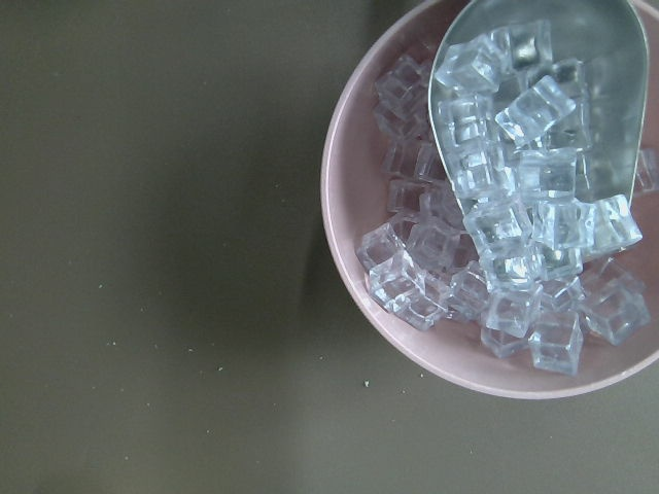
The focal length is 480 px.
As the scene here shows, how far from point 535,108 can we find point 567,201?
0.046 metres

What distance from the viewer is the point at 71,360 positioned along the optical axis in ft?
1.056

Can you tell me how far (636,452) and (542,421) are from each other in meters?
0.068

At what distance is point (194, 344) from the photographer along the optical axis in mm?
322

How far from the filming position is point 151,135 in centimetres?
31.9

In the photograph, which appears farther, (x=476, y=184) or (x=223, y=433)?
(x=223, y=433)

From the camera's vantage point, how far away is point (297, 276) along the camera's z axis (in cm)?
32.1

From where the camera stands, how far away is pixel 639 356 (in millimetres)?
229

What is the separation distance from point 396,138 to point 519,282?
0.352 ft

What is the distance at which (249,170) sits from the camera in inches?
12.58

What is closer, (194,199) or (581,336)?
(581,336)

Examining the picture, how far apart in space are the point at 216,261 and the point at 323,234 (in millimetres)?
74

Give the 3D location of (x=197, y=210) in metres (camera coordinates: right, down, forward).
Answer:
(-0.090, -0.024, 0.320)

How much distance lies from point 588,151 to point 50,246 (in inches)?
12.99

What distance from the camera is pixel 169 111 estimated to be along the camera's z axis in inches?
12.56

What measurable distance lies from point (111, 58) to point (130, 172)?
0.078 metres

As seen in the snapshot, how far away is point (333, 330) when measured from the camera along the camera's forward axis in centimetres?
32.1

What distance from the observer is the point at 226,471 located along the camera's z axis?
1.060ft

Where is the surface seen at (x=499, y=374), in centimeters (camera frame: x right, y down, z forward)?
(8.6, 6.6, 24.3)

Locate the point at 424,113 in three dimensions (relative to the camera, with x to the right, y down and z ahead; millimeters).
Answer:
(52, -73, 264)

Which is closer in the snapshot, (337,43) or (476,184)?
(476,184)
